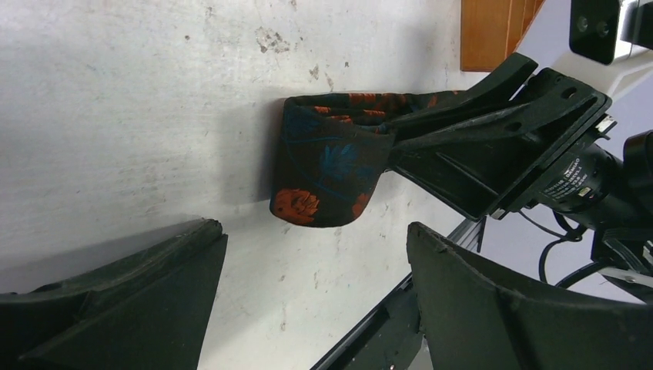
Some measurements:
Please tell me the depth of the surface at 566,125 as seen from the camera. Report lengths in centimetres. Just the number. 19.5
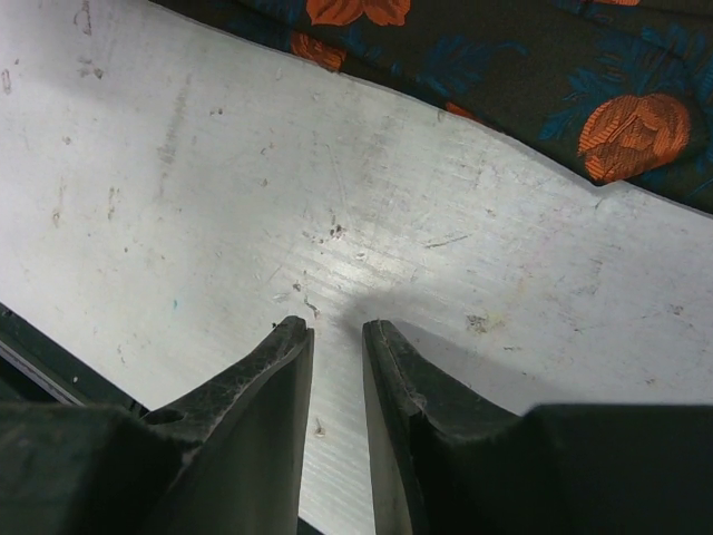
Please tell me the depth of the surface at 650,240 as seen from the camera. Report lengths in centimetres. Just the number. 12.7
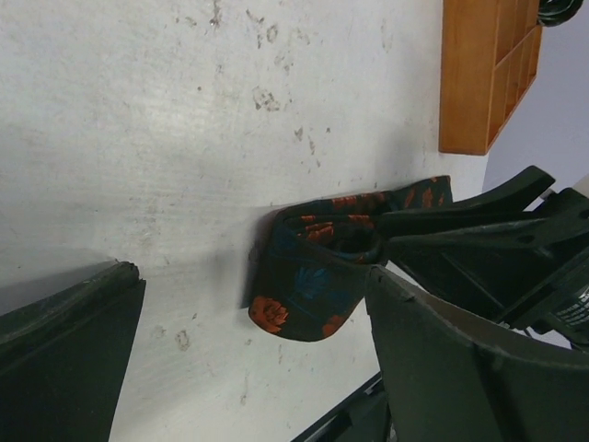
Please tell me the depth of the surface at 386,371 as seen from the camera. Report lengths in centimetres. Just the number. 12.4
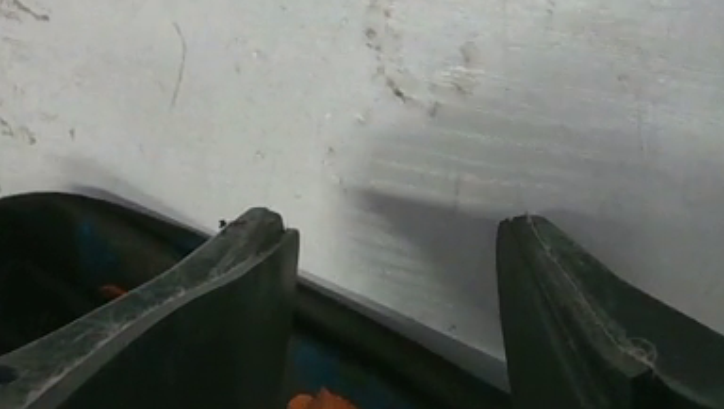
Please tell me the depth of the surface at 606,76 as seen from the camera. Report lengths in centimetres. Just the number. 13.7
